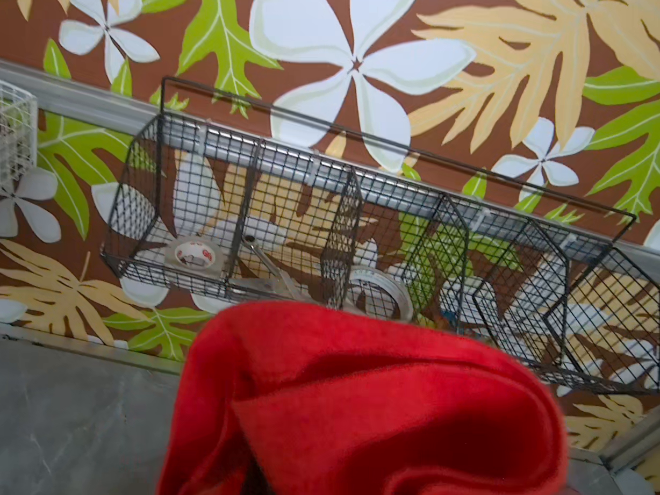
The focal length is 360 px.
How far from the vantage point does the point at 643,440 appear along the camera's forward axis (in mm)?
763

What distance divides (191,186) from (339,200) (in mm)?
193

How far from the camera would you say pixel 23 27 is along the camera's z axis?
330 millimetres

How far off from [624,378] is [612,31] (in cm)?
55.7

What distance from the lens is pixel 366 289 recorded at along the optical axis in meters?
0.469

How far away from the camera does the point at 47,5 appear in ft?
1.059

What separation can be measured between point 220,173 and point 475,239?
348 millimetres

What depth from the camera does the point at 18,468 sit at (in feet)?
1.337

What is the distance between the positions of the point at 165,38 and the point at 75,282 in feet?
1.246

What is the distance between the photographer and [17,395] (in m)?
0.462

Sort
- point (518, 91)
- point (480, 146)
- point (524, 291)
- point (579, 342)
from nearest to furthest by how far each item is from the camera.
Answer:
point (518, 91) < point (480, 146) < point (524, 291) < point (579, 342)

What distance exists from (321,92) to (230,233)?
21.4 cm

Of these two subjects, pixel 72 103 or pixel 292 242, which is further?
pixel 292 242

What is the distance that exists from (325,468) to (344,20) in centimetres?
38.1

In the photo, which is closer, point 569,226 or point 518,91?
point 518,91

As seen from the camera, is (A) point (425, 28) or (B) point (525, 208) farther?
(B) point (525, 208)

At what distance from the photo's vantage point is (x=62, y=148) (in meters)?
0.404

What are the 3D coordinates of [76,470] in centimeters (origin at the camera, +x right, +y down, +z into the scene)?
(-32.7, 26.7, 43.1)

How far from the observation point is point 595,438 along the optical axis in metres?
0.798

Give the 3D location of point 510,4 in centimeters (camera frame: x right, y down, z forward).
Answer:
(16.9, -21.8, 36.4)

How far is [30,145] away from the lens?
355 millimetres

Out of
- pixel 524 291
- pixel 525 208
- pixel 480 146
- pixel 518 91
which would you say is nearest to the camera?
pixel 518 91

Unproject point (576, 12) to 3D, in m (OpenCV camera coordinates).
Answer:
(0.231, -0.211, 0.374)
